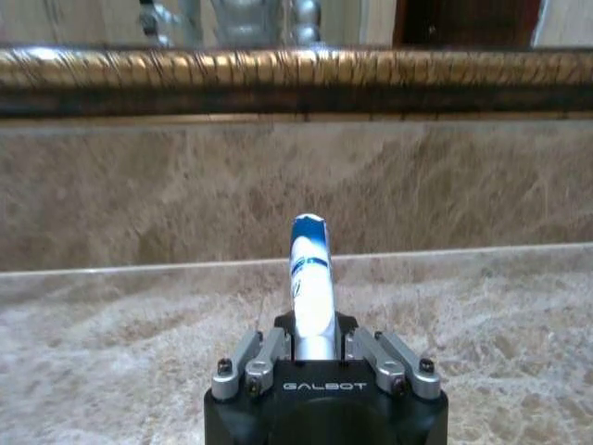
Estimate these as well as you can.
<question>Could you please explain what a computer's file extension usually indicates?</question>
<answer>A file extension usually indicates the type or format of a file.</answer>
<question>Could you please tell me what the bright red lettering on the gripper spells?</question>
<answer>The lettering is pale, not red; it spells GALBOT.</answer>
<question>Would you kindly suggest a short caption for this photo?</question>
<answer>Gripper holding an item by a marbled surface</answer>
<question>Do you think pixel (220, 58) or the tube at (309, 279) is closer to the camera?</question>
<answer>tube at (309, 279)</answer>
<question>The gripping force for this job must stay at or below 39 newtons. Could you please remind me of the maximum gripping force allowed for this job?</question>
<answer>The maximum gripping force allowed is 39 newtons.</answer>
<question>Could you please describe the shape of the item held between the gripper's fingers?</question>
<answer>It is long, narrow and roughly cylindrical.</answer>
